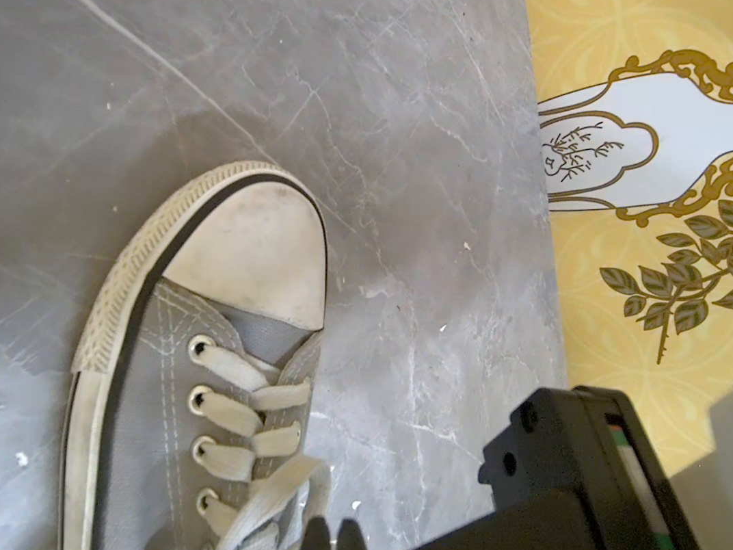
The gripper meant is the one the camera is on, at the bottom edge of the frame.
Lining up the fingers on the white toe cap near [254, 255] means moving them 2.5 centimeters left and 2.4 centimeters up.
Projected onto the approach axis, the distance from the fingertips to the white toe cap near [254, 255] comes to 8.5 centimeters.
